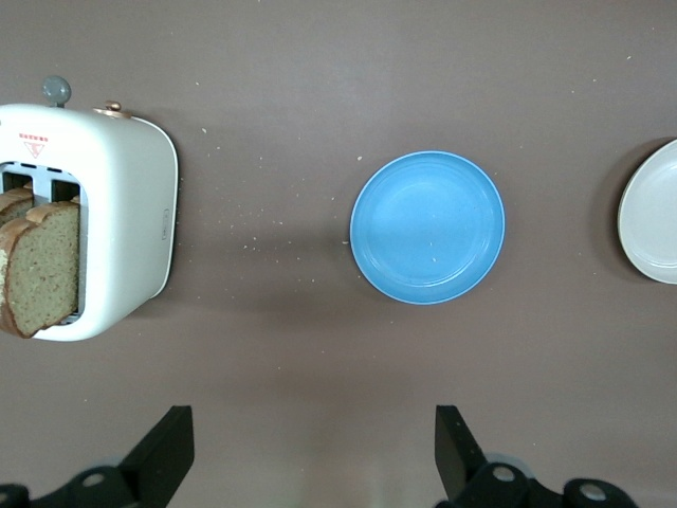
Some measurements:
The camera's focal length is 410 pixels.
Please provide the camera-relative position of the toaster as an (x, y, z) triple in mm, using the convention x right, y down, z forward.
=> (-214, -92, 367)
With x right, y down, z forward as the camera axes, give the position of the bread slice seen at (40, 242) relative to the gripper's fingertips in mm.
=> (-243, -75, 177)
